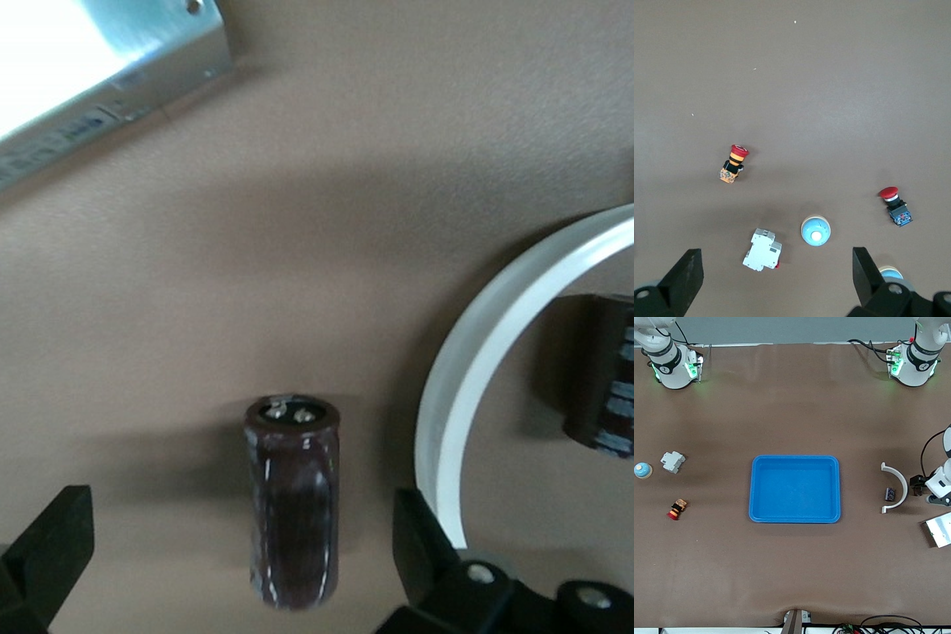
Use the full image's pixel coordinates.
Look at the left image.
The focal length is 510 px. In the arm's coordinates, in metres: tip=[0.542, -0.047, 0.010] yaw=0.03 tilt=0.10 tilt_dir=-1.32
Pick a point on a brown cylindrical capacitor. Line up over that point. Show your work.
Brown cylindrical capacitor: at (293, 500)
Spot straight below the gripper: (244, 489)
Gap right in the picture ≈ 0.016 m
Gap up in the picture ≈ 0.012 m (measured in the arm's xy plane; from this camera angle, the point appears below the landing spot)
Picture right, in the arm's axes = (cos(yaw), sin(yaw)) = (cos(0.03), sin(0.03)) = (1.000, 0.030)
Picture up, in the arm's axes = (-sin(yaw), cos(yaw)) = (-0.030, 1.000)
Move = gap right * picture right + gap up * picture up = 0.016 * (1.000, 0.030) + 0.012 * (-0.030, 1.000) = (0.016, 0.012) m
Goal = tip + move = (0.542, -0.047) + (0.016, 0.012) = (0.558, -0.035) m
Distance to move = sqrt(0.016^2 + 0.012^2) = 0.02000 m
Lined up to begin with (within 0.02 m)? 0.02000 >= 0.02, so no
